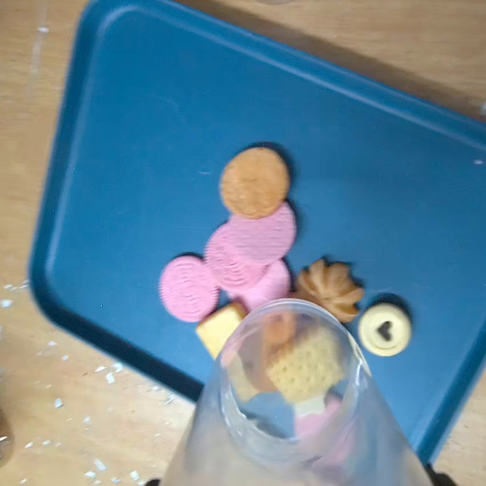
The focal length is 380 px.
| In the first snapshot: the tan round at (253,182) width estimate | 4 centimetres |
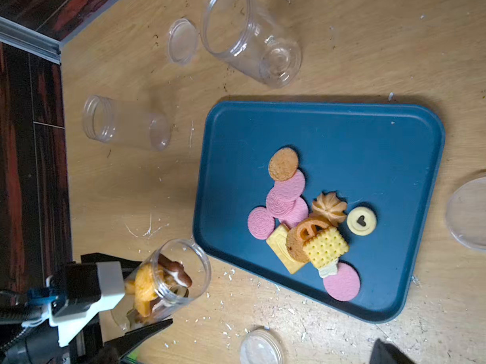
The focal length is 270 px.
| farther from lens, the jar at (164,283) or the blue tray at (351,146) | the blue tray |
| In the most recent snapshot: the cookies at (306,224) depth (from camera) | 32 centimetres |
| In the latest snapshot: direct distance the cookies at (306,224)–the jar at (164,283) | 17 centimetres |
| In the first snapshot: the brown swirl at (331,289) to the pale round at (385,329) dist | 4 centimetres |
